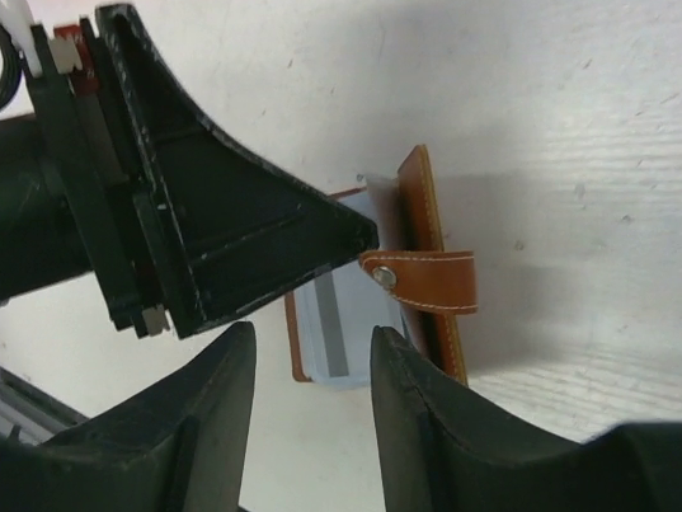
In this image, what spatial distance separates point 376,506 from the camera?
0.977ft

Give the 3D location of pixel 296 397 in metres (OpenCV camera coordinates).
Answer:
(-0.027, 0.086, 0.333)

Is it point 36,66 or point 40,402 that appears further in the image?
point 40,402

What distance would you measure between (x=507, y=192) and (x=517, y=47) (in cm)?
6.2

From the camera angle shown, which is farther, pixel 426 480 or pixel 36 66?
pixel 36 66

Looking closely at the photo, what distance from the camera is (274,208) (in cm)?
19.4

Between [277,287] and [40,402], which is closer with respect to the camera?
[277,287]

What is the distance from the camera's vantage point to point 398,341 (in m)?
0.13

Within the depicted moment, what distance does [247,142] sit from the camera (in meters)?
0.35

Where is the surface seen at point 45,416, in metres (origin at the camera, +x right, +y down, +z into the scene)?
(-0.312, 0.169, 0.563)

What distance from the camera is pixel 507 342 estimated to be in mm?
249

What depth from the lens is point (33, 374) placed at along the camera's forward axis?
58.0cm

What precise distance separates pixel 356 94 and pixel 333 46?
0.03 meters

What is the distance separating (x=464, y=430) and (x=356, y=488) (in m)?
0.25

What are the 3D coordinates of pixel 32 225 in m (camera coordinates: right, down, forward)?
(-0.092, -0.009, 0.160)

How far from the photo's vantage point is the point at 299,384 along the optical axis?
33.0 cm

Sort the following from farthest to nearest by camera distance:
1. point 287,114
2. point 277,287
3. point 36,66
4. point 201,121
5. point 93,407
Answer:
point 93,407 > point 287,114 > point 277,287 > point 201,121 > point 36,66

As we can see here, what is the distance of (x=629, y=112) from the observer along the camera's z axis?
0.708 ft

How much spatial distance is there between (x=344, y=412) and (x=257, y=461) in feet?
0.29

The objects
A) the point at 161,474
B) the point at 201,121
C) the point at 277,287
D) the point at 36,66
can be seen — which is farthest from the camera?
the point at 277,287

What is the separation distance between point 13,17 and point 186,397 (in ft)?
0.40

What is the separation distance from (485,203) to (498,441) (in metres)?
0.19

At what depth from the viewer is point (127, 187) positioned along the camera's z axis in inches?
6.60
